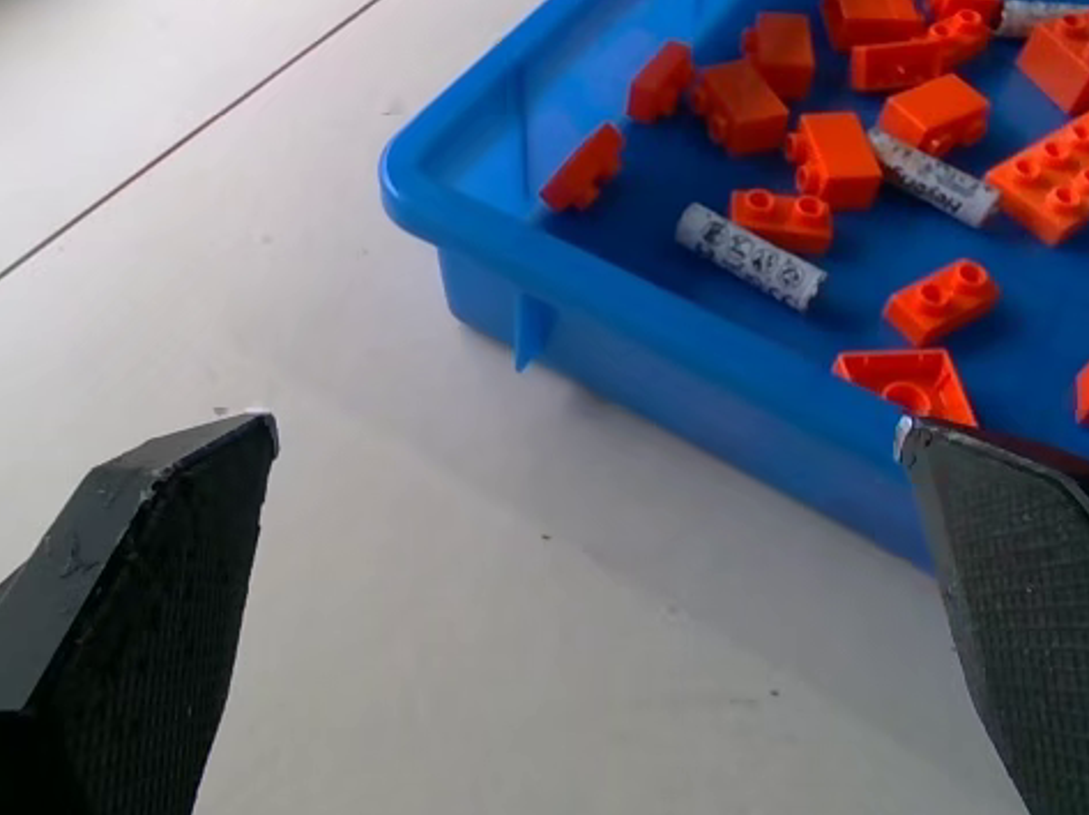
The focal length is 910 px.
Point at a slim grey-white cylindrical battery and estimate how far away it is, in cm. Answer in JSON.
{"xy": [774, 270], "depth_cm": 25.9}
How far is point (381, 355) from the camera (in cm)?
26.0
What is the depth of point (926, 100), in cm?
29.4
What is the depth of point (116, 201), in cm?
28.9
